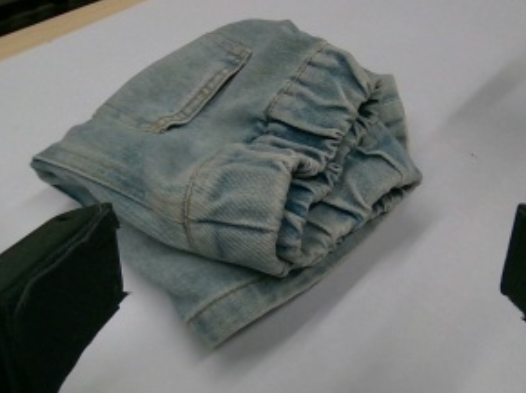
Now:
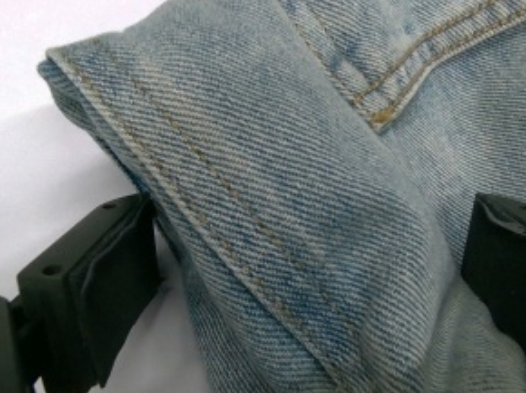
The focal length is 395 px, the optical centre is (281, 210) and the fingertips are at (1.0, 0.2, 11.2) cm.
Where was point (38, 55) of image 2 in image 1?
[30, 159]
